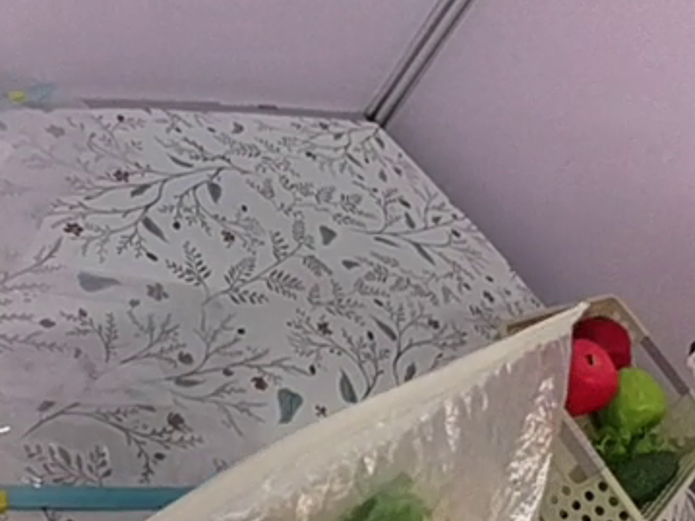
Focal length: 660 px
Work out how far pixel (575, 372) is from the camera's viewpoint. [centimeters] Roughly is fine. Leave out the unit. 60
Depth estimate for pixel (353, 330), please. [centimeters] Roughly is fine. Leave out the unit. 56
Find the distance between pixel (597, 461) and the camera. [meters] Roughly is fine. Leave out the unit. 0.46
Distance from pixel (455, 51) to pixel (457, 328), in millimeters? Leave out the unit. 446
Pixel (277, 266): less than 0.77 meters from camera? yes
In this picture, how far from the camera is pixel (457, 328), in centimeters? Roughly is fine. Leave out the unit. 65
